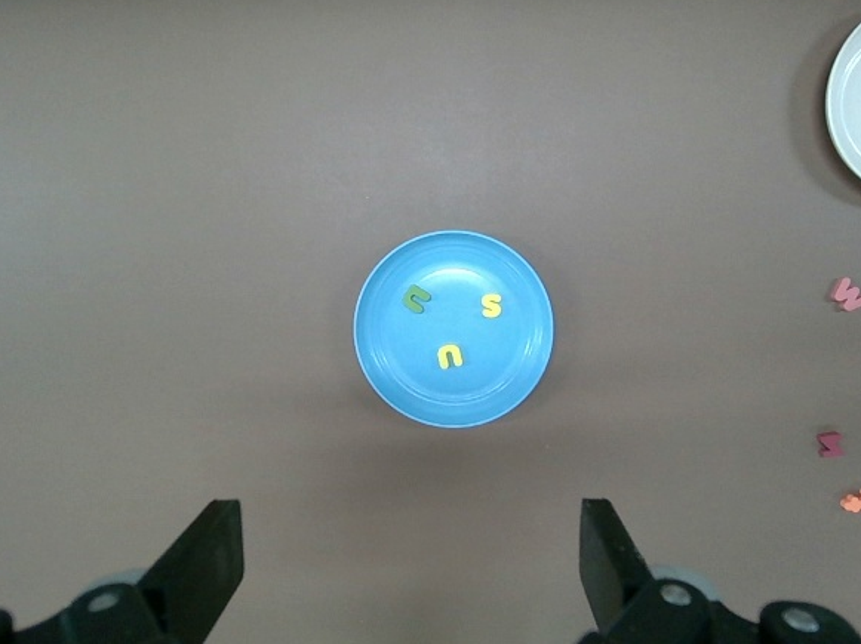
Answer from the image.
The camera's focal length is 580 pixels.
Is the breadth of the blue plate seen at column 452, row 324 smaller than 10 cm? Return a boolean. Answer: False
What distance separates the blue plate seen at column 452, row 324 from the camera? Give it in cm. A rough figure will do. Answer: 59 cm.
